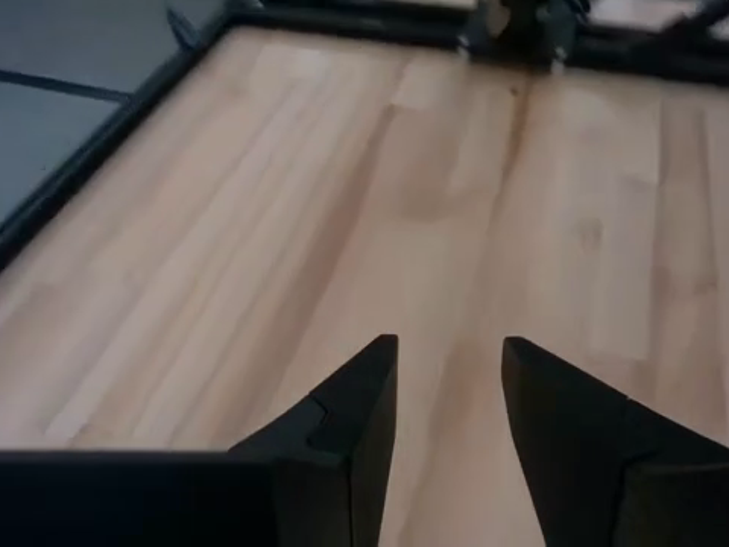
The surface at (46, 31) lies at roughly 2512 millimetres from the camera.
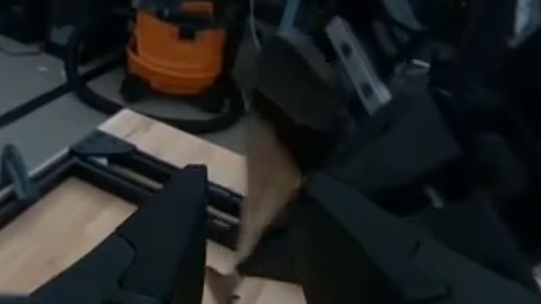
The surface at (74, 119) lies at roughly 2283 millimetres from the camera.
